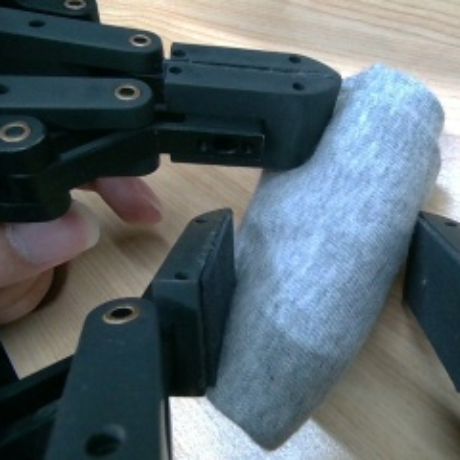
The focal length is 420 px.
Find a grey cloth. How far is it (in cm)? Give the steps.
Pixel: (328, 223)
Opposite edges: (240, 427), (398, 71)
Size in the image = √((398 − 240)² + (427 − 71)²) = 389 px
True size ≈ 7.9 cm
Depth = focal length × true size / size in the image = 420 × 7.9 / 389 = 8.5 cm
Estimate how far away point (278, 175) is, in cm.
9.2
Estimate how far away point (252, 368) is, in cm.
7.7
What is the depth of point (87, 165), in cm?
8.5
